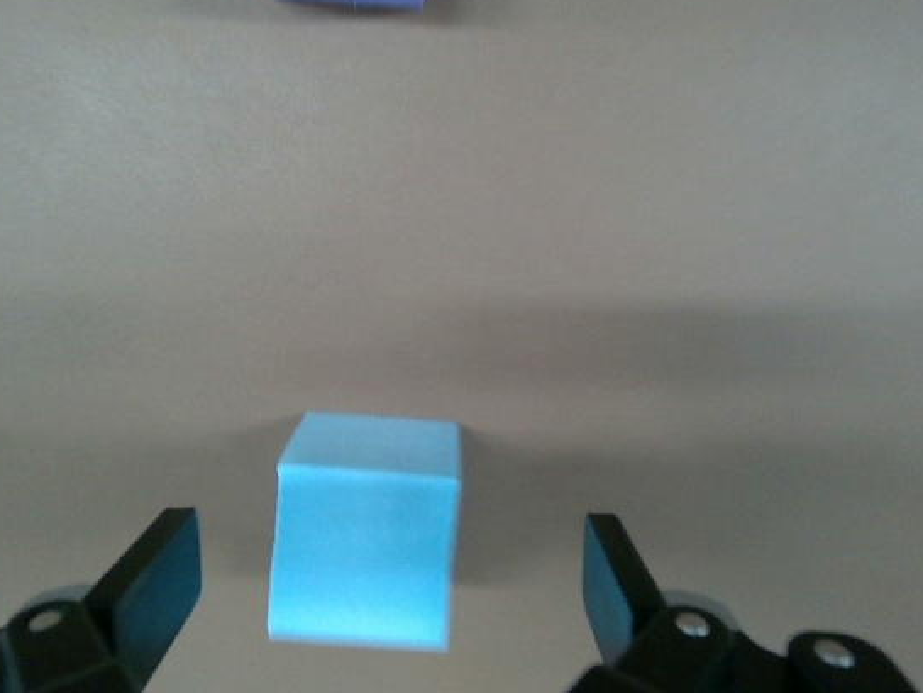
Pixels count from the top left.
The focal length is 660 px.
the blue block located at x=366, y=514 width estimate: 58 millimeters
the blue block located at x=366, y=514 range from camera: 213 millimeters
